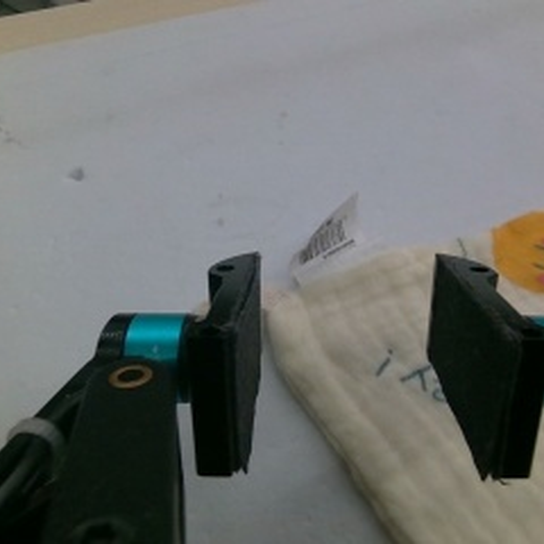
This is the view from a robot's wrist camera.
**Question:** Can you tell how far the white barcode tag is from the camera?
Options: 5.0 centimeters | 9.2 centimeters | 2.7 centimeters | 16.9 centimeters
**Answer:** 16.9 centimeters

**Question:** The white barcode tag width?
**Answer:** 1.4 centimeters

